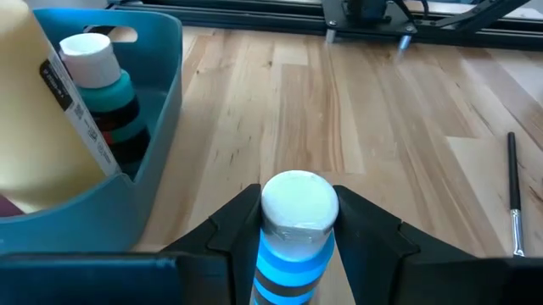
> which one closer to camera, point (127, 24) or the small blue bottle at pixel (293, 246)?
small blue bottle at pixel (293, 246)
> At what distance from the camera does point (327, 175) appear in metres? Digits only.
0.228
> Estimate the depth separation of point (411, 130) relative to point (157, 288). Use metres. Digits only.
0.237
> Point (501, 34) or point (392, 85): which one is nearer the camera?
point (392, 85)
> Looking at this photo, what's the depth of point (270, 268) in metres? Digits only.
0.105
